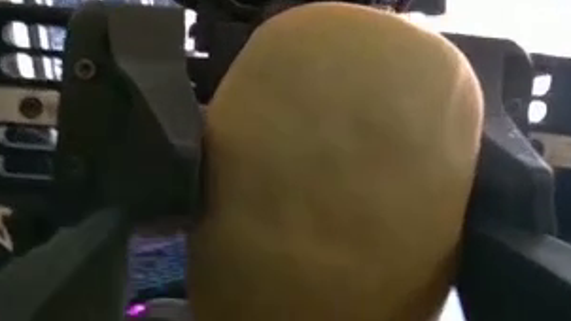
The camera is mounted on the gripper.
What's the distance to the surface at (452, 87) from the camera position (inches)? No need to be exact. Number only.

4

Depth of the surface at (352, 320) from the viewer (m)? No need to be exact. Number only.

0.10

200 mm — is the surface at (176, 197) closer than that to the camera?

Yep.

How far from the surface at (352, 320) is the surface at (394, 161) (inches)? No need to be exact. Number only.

1

